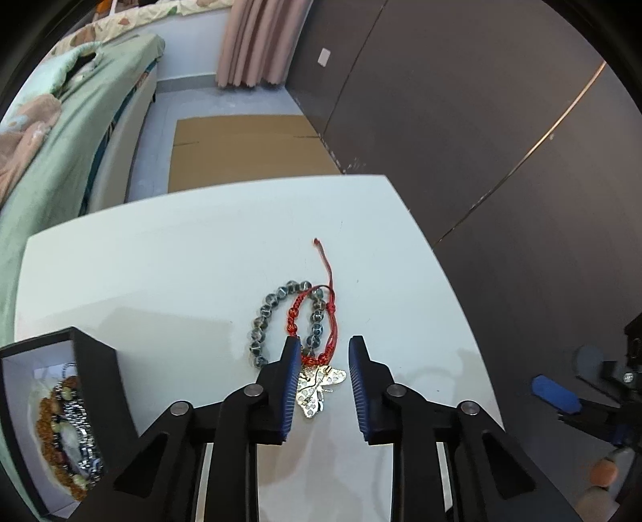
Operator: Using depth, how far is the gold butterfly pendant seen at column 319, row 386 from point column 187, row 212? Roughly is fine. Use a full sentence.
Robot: The estimated distance from point column 187, row 212 to the gold butterfly pendant seen at column 319, row 386 is 18 centimeters.
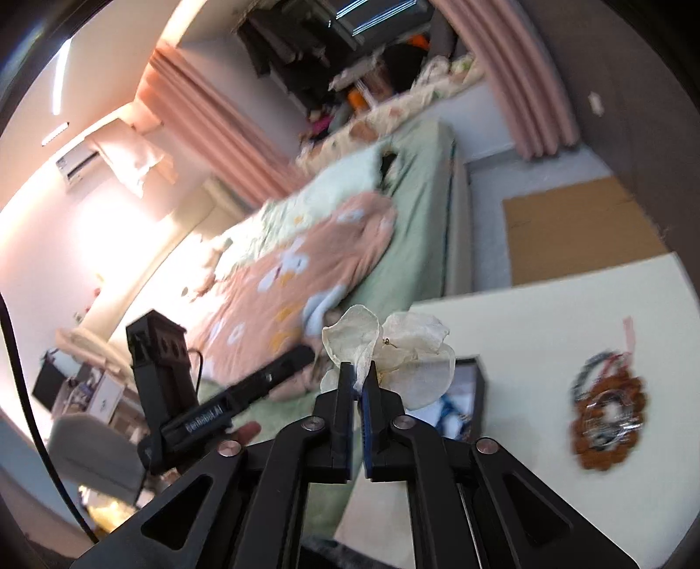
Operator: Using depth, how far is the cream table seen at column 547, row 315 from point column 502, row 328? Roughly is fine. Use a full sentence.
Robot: The estimated distance from point column 502, row 328 to the cream table seen at column 547, row 315 is 6 centimeters.
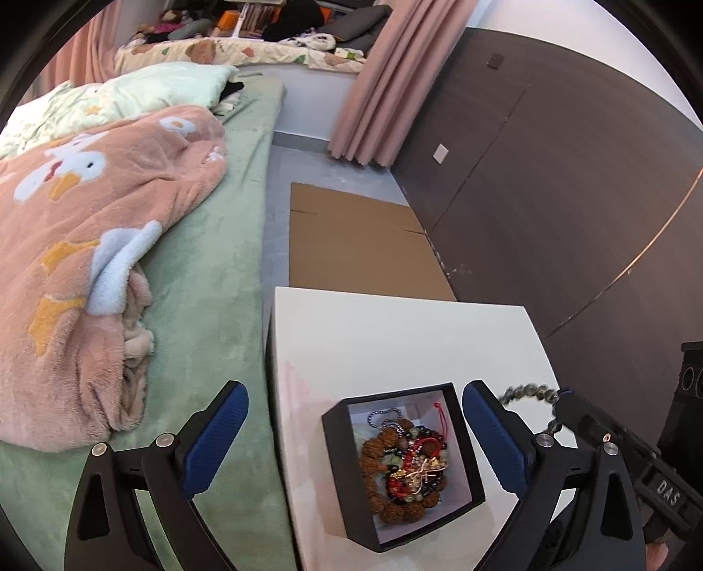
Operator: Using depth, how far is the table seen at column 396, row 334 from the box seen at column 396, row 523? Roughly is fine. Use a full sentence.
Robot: The estimated distance from the box seen at column 396, row 523 to the table seen at column 396, row 334 is 20 centimeters.
